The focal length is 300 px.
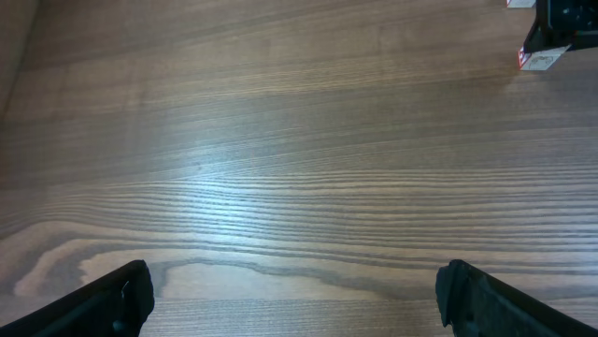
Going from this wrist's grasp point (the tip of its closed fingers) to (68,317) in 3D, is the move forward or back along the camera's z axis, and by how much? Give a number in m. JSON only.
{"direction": "back", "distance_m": 0.033}

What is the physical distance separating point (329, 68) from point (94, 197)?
38.8 cm

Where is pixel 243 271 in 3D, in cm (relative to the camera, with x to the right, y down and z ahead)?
(-6.9, 12.5, 36.9)

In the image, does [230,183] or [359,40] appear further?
[359,40]

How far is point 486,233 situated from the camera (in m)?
0.335

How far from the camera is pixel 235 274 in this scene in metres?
0.369

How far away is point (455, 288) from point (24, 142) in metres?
0.646

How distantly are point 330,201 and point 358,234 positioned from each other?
0.052 metres

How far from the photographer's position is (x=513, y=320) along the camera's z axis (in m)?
0.065

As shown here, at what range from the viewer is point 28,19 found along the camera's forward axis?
22.40 inches

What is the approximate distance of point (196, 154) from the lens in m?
0.429

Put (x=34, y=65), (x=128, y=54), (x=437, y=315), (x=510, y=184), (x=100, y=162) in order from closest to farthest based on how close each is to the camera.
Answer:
1. (x=437, y=315)
2. (x=510, y=184)
3. (x=100, y=162)
4. (x=128, y=54)
5. (x=34, y=65)

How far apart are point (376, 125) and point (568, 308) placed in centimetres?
27.6

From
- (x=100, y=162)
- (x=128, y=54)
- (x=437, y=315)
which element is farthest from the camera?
(x=128, y=54)

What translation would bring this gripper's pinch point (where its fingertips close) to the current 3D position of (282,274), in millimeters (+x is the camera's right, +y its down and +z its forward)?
(-20, 91, 265)

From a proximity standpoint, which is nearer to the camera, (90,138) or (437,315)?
(437,315)

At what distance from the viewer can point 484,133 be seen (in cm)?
36.8

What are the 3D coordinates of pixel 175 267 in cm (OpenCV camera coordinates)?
(-15.9, 12.5, 38.5)

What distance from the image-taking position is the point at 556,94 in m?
0.367

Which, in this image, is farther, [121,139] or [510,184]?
[121,139]

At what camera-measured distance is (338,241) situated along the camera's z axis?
14.18 inches

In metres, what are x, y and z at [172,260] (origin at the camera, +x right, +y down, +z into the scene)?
(-0.164, 0.117, 0.389)

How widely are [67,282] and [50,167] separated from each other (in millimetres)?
184

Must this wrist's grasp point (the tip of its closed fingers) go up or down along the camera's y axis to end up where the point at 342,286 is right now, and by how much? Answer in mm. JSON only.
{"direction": "down", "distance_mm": 100}

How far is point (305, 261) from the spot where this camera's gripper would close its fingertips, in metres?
0.275

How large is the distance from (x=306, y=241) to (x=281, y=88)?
21.9cm

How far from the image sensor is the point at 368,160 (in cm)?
38.3
